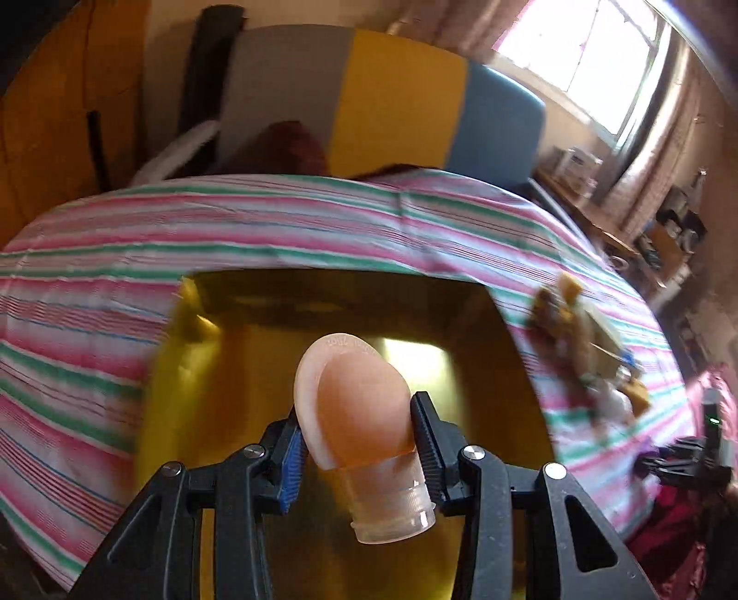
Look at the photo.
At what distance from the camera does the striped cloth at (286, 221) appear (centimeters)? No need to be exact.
33

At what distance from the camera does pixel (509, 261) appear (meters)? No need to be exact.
0.40

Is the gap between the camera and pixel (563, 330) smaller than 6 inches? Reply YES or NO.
NO.

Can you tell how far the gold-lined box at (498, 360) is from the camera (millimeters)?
228

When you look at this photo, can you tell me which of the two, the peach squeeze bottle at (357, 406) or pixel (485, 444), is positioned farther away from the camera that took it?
pixel (485, 444)

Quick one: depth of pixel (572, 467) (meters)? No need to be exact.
0.20

